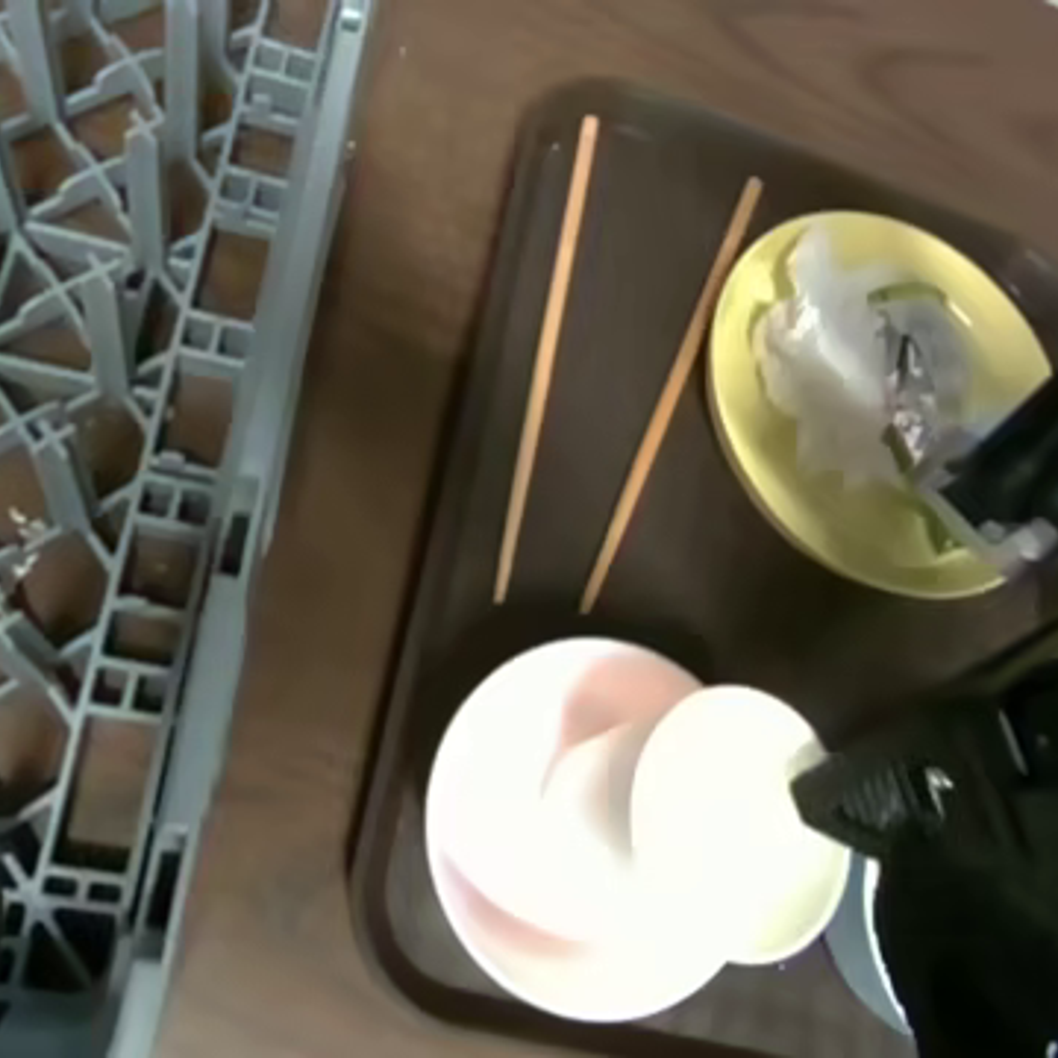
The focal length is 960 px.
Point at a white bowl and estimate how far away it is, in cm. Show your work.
Location: (745, 871)
Opposite edges: (740, 689), (740, 962)
Size in pixels = 962 − 689 = 273 px
Real size ≈ 7.8 cm
Depth = focal length × real size / size in pixels = 960 × 7.8 / 273 = 27.4 cm
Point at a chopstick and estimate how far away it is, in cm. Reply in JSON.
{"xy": [750, 192], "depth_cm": 45.7}
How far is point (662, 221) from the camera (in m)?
0.440
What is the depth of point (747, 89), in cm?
48.1
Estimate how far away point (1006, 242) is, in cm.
47.6
